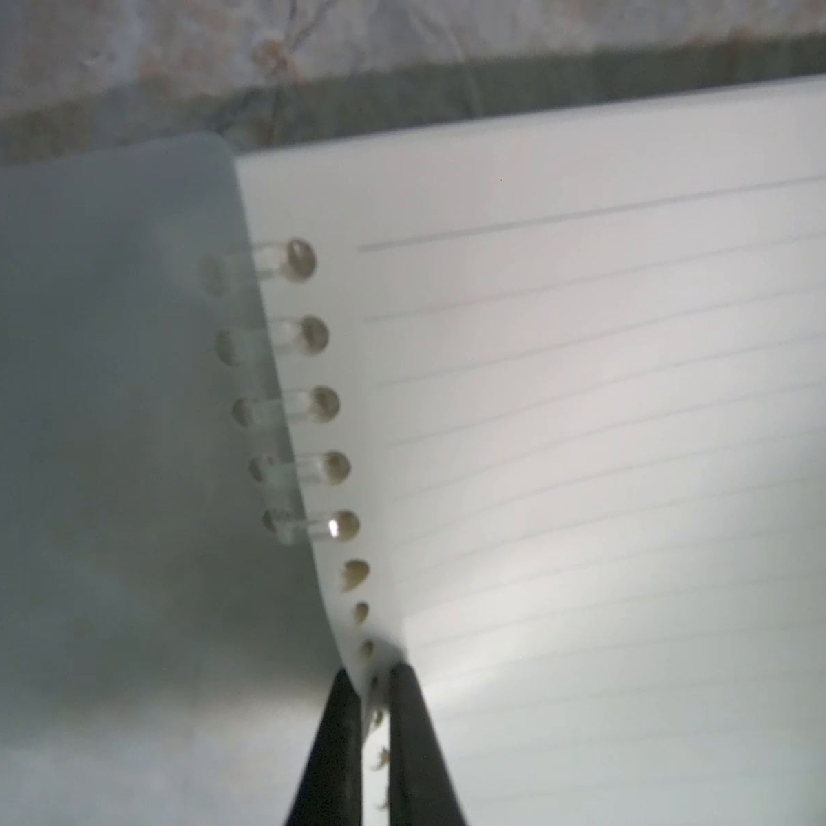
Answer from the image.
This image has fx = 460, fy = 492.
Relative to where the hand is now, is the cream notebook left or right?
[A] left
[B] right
[B]
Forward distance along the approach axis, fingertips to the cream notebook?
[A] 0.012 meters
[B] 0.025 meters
[A]
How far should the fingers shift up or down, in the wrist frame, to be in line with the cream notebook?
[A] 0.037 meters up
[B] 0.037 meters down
[A]
